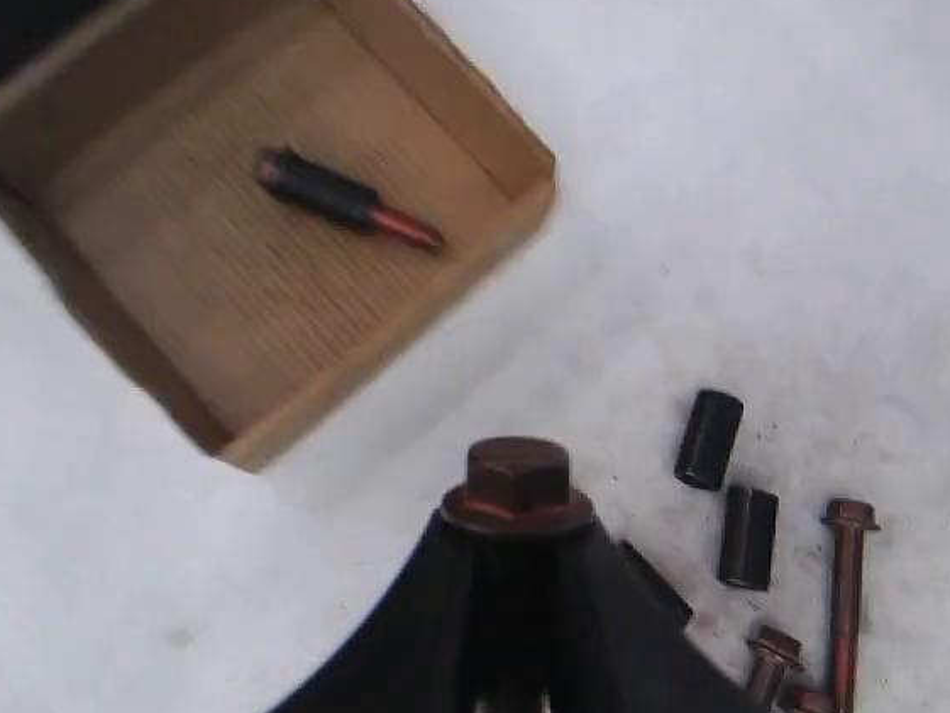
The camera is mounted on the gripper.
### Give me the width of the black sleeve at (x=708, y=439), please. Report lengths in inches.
About 0.7 in across.

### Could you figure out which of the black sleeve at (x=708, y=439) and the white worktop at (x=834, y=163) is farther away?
The white worktop lies farther out.

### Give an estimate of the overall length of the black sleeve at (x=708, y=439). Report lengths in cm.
I'd guess 3.6 cm.

